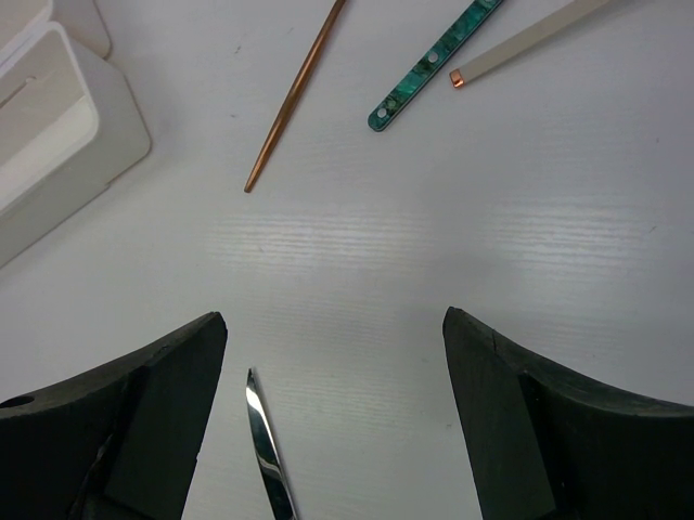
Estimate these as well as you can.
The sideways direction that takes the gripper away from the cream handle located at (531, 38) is left.
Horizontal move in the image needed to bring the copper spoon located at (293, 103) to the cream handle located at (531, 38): right.
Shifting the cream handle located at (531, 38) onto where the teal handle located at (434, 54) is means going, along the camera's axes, 5.4 centimetres left, 0.2 centimetres down and 1.7 centimetres forward.
